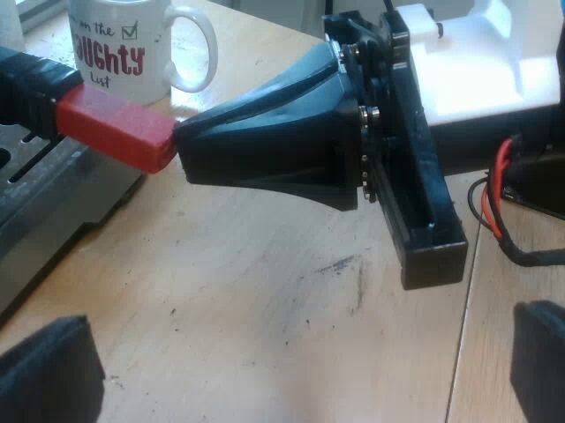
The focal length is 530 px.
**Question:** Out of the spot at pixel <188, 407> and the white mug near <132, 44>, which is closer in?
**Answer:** spot at pixel <188, 407>

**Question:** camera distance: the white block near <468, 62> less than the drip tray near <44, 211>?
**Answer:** yep

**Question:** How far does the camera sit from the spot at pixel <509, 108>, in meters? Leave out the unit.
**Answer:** 0.194

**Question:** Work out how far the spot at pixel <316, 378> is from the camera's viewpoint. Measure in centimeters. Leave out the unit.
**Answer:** 31.8

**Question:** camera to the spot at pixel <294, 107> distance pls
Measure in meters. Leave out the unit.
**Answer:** 0.211

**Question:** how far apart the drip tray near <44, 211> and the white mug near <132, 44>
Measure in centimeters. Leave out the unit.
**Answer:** 17.9

